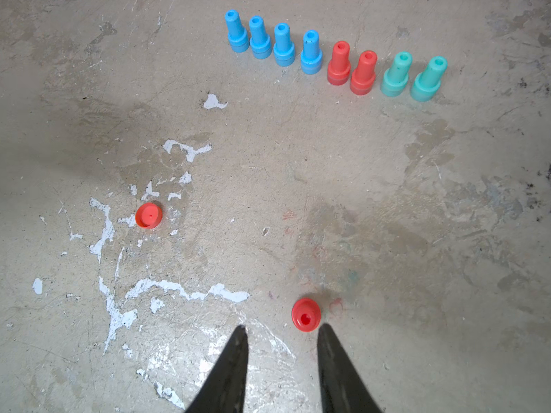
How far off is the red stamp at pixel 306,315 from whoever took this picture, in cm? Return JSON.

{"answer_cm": 18.9}

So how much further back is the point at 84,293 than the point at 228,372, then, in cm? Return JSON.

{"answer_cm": 18.1}

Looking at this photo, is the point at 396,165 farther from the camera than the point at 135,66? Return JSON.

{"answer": false}

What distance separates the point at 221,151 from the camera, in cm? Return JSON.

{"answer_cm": 27.3}

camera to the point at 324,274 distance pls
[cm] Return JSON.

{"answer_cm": 22.3}

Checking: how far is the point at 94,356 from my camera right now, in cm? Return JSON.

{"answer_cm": 23.2}

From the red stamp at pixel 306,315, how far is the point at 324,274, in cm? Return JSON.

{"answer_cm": 4.6}

